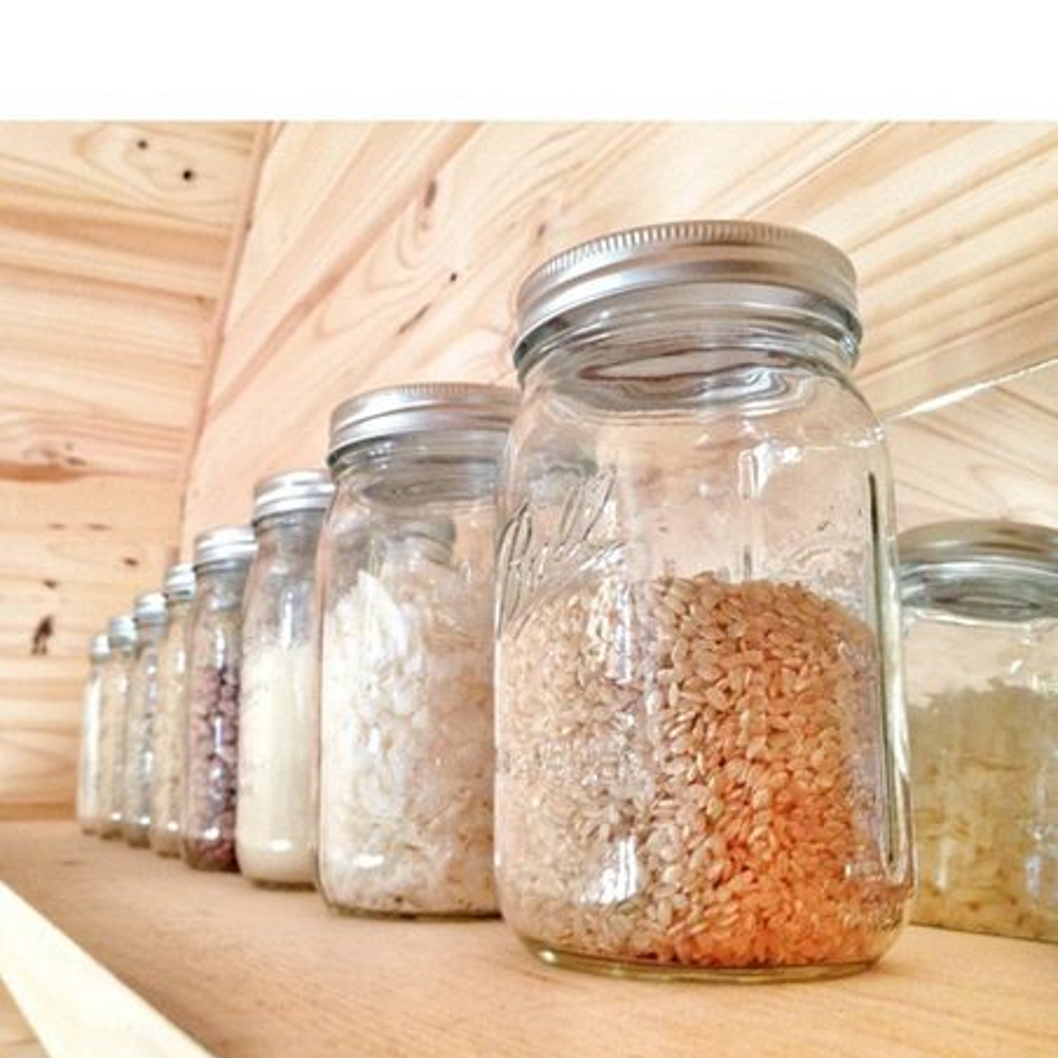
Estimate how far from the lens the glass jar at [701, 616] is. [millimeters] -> Looking through the camera, the glass jar at [701, 616] is about 489 mm away.
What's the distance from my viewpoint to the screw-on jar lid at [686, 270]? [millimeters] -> The photo places the screw-on jar lid at [686, 270] at a depth of 502 mm.
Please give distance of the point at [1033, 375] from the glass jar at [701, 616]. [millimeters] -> From the point at [1033, 375] to the glass jar at [701, 616] it is 126 mm.
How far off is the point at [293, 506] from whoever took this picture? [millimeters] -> The point at [293, 506] is at a depth of 712 mm.
